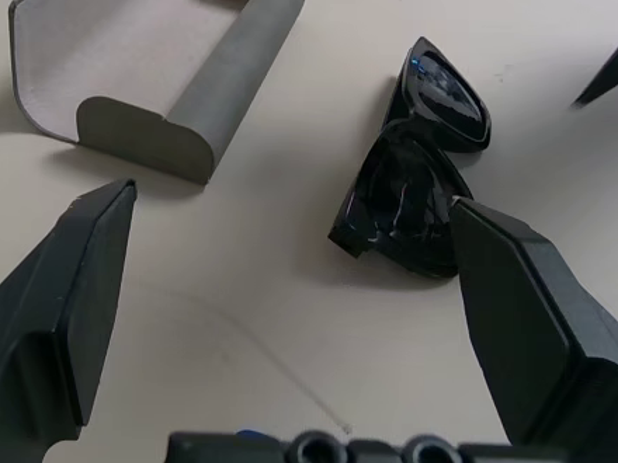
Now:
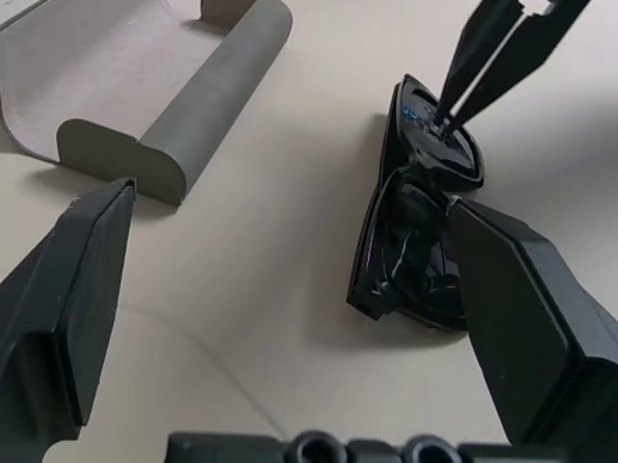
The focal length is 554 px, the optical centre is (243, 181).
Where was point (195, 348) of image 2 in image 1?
[234, 330]
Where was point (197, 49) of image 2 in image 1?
[209, 23]
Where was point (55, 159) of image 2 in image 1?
[74, 139]
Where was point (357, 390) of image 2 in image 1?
[400, 368]
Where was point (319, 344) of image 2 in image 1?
[358, 322]
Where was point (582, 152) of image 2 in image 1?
[600, 123]
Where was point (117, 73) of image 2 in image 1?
[129, 49]
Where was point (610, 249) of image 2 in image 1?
out of view
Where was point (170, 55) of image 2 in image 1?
[182, 29]
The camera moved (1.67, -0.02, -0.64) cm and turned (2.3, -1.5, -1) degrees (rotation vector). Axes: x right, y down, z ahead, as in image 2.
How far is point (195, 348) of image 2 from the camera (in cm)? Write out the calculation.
Same point in image 1: (234, 330)
Lens distortion: small
Without the rotation = (234, 330) rotated by (-2.3, 1.5, 1) degrees = (246, 354)
Parallax in x = 246 - 195 = 51 px
Pixels from centre = 246 - 243 = 3 px
Depth = (focal length * move right - pixels from centre * move ahead) / parallax = (554 * 1.67 - 3 * (-0.64)) / 51 = (925.18 - (-1.92)) / 51 = 927.1 / 51 = 18.2 cm
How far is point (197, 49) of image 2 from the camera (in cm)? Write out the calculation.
Same point in image 1: (209, 23)
Lens distortion: small
Without the rotation = (209, 23) rotated by (-2.3, 1.5, 1) degrees = (226, 47)
Parallax in x = 226 - 197 = 29 px
Pixels from centre = 226 - 243 = -17 px
Depth = (focal length * move right - pixels from centre * move ahead) / parallax = (554 * 1.67 - (-17) * (-0.64)) / 29 = (925.18 - 10.88) / 29 = 914.3 / 29 = 31.5 cm
